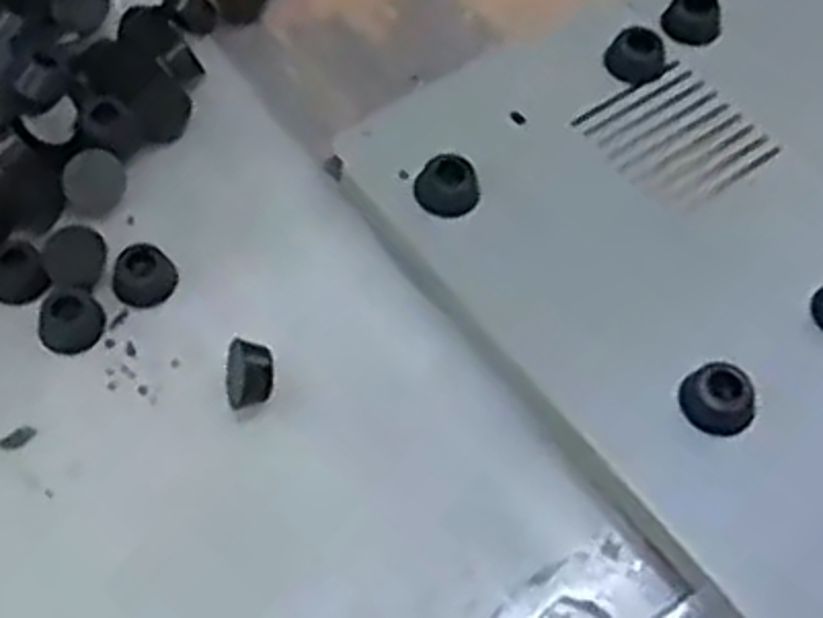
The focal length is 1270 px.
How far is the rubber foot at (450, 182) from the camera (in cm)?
49.4
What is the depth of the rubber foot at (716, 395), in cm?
44.1
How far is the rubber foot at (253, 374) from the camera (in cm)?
46.4
